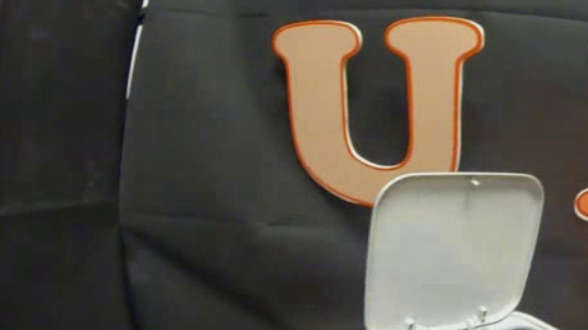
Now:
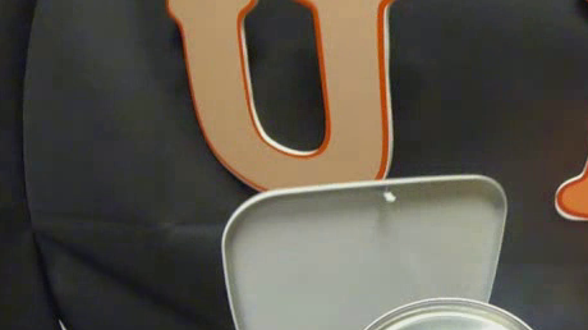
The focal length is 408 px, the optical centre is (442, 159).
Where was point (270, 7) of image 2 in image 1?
[368, 55]
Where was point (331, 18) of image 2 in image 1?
[420, 69]
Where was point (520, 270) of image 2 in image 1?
[547, 261]
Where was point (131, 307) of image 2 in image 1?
[202, 297]
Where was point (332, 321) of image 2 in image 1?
[425, 273]
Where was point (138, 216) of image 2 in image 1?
[229, 214]
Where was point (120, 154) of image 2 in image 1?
[220, 161]
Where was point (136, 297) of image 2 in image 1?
[209, 288]
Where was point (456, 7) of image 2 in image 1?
[505, 61]
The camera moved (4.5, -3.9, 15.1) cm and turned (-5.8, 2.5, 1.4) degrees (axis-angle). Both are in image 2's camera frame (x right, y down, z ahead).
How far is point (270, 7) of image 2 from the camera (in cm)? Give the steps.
In image 1: (368, 55)
Lens distortion: too large to triangulate
Depth by eye ≈ 39.0 cm
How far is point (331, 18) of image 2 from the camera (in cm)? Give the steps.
In image 1: (420, 69)
Lens distortion: too large to triangulate
Depth by eye ≈ 37.2 cm
